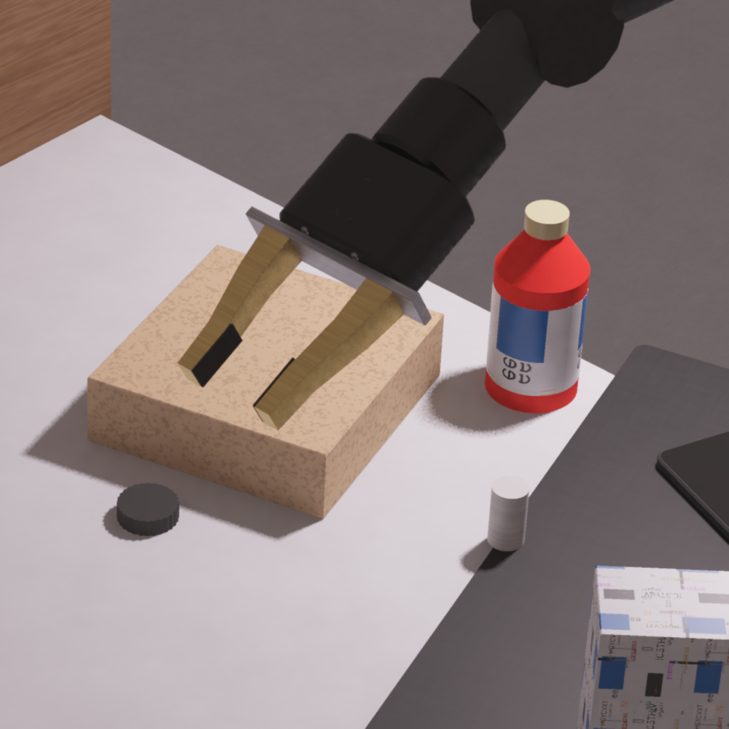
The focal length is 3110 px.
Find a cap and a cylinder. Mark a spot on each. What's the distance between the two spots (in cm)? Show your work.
Cap: pixel (147, 509), depth ≈ 203.7 cm
Cylinder: pixel (508, 513), depth ≈ 201.6 cm
Offset across the image ≈ 23.6 cm
Depth offset = 203.7 - 201.6 = 2.1 cm
Distance = √(offset across the image² + depth offset²) = √(23.6² + 2.1²) = 23.7 cm
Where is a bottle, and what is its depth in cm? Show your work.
Position in the image: (537, 314)
Edge pixels: (528, 412), (548, 200)
Apparent span = √((548 - 528)² + (412 - 200)²) = 213 px
Actual span ≈ 15.3 cm
Depth = focal length × actual span / apparent span = 3110 × 15.3 / 213 = 223.4 cm
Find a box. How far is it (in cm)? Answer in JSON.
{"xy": [222, 413], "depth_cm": 205.8}
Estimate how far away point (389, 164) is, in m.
1.553
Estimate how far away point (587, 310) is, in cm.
393.2
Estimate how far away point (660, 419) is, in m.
2.161
